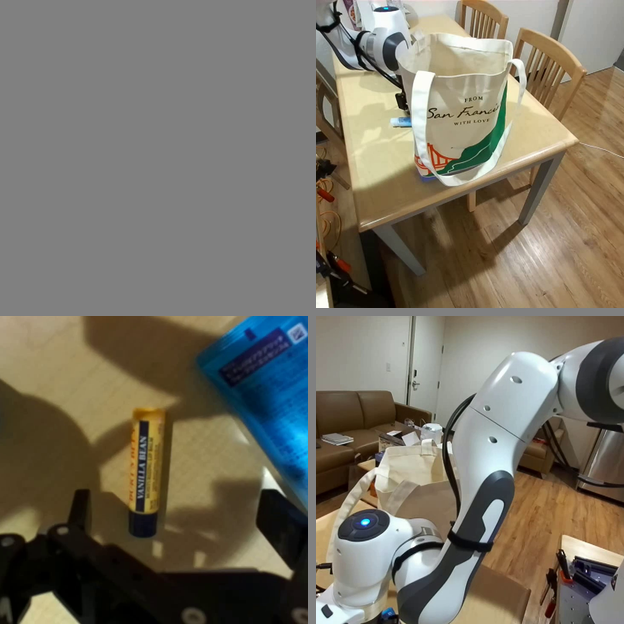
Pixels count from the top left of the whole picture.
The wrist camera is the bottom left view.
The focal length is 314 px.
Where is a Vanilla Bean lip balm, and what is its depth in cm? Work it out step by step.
Location: (144, 470)
Opposite edges: (141, 537), (149, 408)
Apparent span = √((149 − 141)² + (537 − 408)²) = 129 px
Actual span ≈ 6.7 cm
Depth = focal length × actual span ÷ apparent span = 314 × 6.7 ÷ 129 = 16.3 cm
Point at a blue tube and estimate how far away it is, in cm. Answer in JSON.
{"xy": [304, 420], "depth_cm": 14.1}
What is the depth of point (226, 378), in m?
0.14
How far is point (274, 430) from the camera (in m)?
0.14
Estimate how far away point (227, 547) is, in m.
0.18
